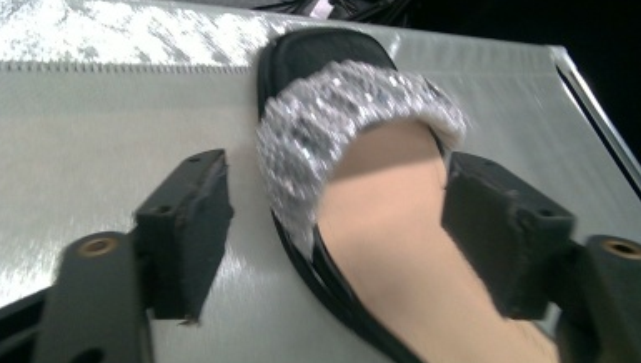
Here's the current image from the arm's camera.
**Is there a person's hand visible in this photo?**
No, there isn't.

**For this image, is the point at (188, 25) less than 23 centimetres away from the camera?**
yes

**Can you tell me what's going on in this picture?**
A slip-on sandal with a sparkly silver strap and a tan insole lies on a shiny grey surface, between the two dark jaws of a gripper.

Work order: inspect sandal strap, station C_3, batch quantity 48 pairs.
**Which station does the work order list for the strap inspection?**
Station C_3

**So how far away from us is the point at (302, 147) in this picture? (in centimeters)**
10.0 centimetres

